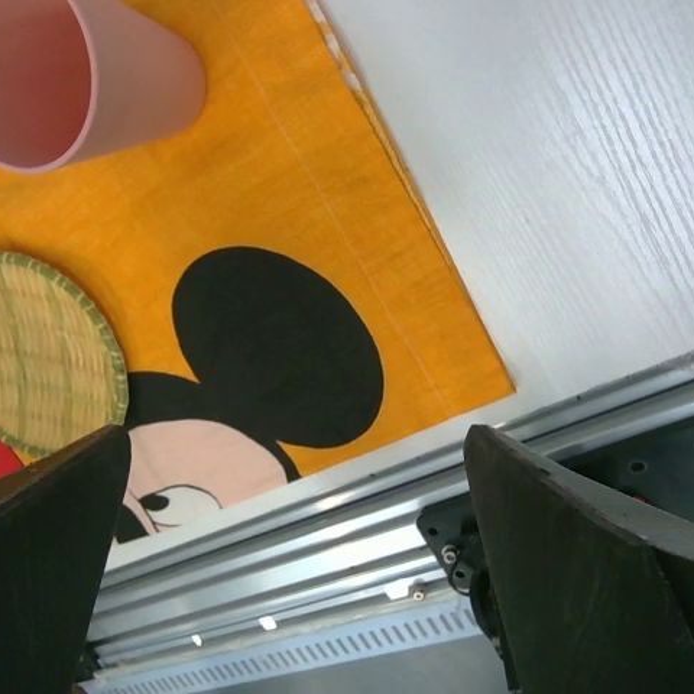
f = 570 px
1. The cup: still ahead of the fingertips after they advance 50 cm in the direction they face? Answer yes or no.
no
2. The round woven tray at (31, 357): still ahead of the fingertips after they advance 10 cm in the direction they face? Answer yes or no.
yes
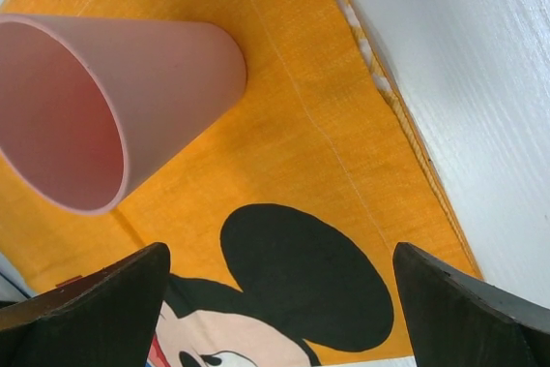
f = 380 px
3. The cup: still ahead of the fingertips after they advance 20 cm in the direction they face? Answer yes or no.
no
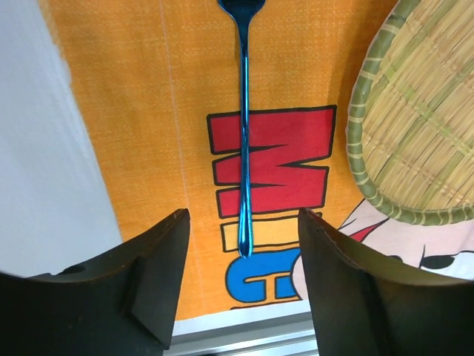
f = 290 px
4. The round woven tray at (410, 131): still ahead of the fingertips after they advance 3 cm in the direction they face? Answer yes or no.
yes
